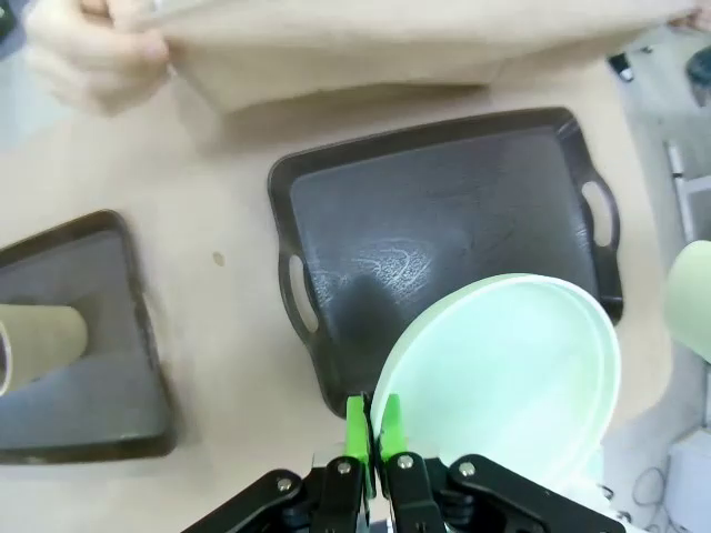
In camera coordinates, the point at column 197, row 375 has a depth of 0.41 m.
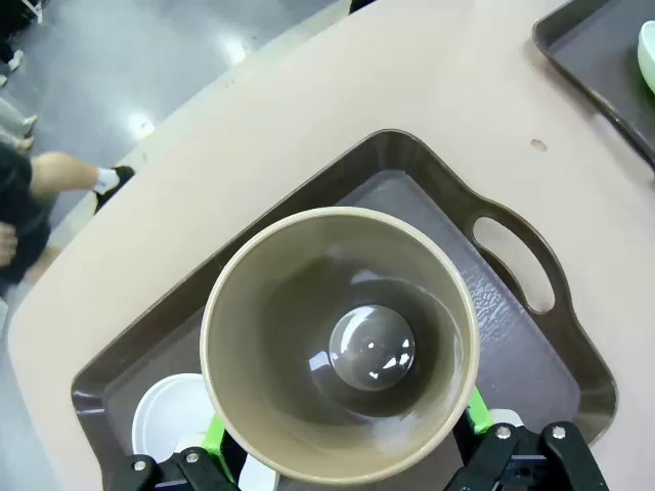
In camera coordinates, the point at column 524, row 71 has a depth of 0.31 m.
